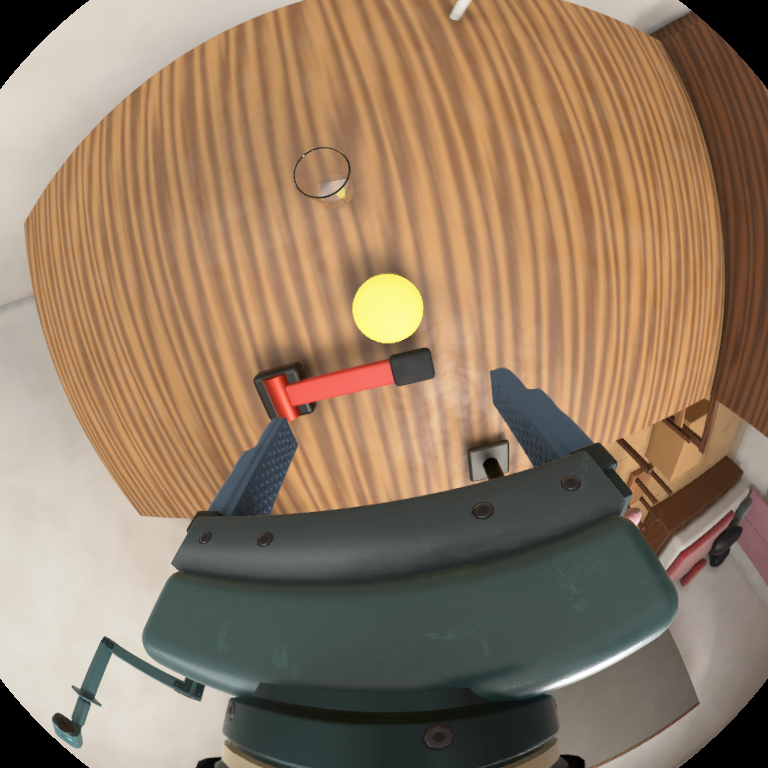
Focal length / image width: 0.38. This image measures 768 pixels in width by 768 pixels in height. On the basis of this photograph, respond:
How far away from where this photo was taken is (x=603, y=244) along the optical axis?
30.8cm

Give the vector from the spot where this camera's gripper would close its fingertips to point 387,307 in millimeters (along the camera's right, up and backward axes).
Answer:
(1, 94, -147)

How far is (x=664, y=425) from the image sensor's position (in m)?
1.18

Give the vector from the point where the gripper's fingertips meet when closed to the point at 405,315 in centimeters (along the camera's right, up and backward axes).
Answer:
(2.1, 8.7, -15.0)

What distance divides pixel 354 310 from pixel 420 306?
7.1cm

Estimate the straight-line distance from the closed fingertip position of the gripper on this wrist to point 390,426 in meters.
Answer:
0.28

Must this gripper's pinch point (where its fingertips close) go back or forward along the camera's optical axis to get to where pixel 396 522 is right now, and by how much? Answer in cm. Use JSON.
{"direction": "back", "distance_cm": 9.5}

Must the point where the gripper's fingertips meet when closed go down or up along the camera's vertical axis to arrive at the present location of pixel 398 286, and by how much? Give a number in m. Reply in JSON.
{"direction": "up", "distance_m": 0.115}

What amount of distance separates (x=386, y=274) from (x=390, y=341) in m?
0.07

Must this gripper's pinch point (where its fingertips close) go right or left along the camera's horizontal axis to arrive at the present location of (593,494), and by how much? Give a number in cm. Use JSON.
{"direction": "right", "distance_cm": 4.1}

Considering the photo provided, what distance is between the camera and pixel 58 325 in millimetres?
347

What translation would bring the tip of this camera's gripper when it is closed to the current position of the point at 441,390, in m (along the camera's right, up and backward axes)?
(0.078, 0.005, -0.252)

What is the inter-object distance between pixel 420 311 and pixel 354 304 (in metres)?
0.07

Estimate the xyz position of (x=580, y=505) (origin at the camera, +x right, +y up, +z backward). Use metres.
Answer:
(0.039, -0.024, -0.046)

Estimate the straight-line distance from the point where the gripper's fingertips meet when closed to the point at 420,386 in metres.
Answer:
0.25

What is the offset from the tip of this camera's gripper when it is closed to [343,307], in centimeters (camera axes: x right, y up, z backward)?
(-5.3, 11.1, -20.6)

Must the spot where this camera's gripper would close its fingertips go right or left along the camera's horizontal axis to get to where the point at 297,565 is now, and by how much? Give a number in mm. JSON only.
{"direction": "left", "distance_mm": 20}

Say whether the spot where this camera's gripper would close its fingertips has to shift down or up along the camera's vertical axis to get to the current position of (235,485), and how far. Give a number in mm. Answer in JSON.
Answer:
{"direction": "down", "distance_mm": 27}

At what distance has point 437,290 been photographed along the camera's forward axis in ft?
1.14

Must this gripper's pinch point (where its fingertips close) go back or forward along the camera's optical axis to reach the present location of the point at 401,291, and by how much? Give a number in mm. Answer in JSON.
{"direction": "forward", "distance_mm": 140}
